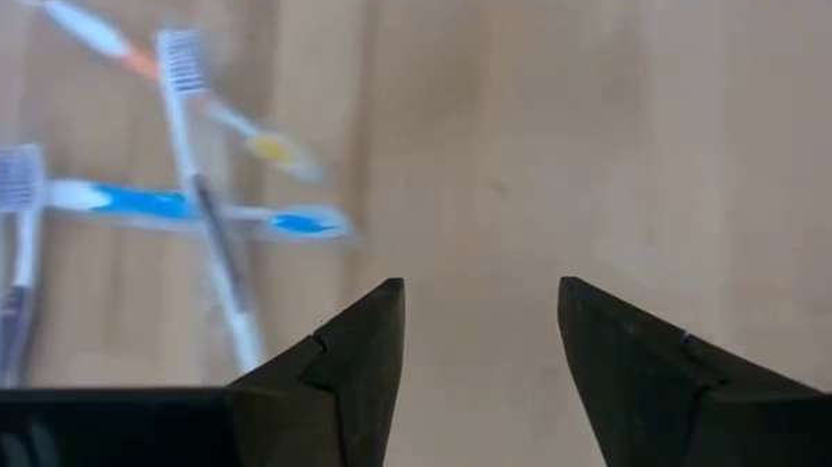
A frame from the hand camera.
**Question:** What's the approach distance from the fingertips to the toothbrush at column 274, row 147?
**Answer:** About 0.099 m

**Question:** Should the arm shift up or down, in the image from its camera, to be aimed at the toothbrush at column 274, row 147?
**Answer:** Up

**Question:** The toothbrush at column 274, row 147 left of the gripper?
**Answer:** Yep

